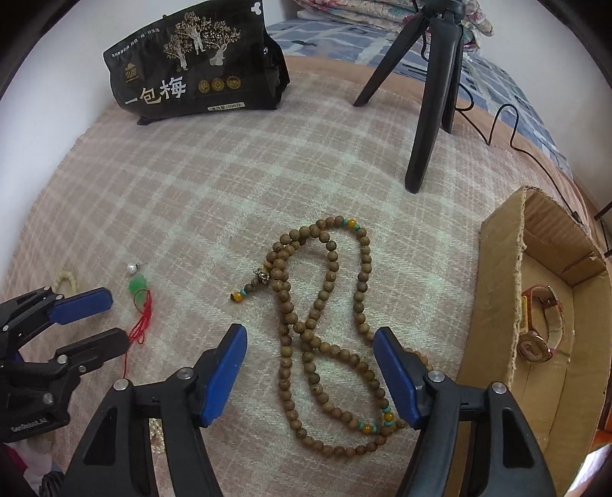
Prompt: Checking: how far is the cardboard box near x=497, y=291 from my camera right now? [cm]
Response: 10.2 cm

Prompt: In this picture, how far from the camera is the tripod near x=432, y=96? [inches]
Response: 4.9 in

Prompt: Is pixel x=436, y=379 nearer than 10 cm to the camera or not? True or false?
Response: true

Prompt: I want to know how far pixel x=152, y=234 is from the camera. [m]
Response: 0.162 m

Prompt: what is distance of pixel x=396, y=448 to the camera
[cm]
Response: 10.5 cm

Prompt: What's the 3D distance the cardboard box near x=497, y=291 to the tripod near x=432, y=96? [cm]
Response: 14.4 cm

